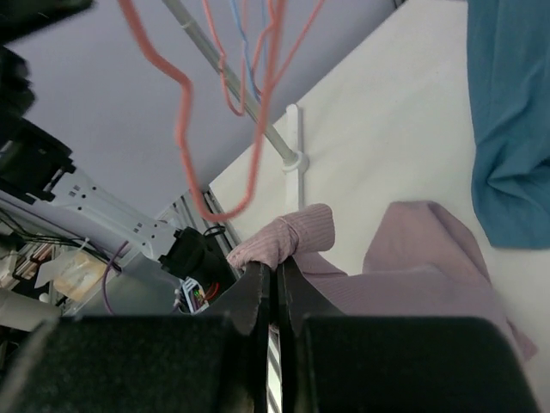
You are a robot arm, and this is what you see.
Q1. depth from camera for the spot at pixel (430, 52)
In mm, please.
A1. Around 696 millimeters.

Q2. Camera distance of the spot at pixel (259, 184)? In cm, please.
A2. Approximately 77.3 centimeters.

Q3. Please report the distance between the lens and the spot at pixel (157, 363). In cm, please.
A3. 3.1 centimeters.

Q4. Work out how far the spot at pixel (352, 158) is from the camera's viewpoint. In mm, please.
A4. Roughly 660 millimeters.

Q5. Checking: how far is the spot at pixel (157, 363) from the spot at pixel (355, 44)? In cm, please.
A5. 99.4 centimeters

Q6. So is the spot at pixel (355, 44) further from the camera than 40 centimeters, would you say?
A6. Yes.

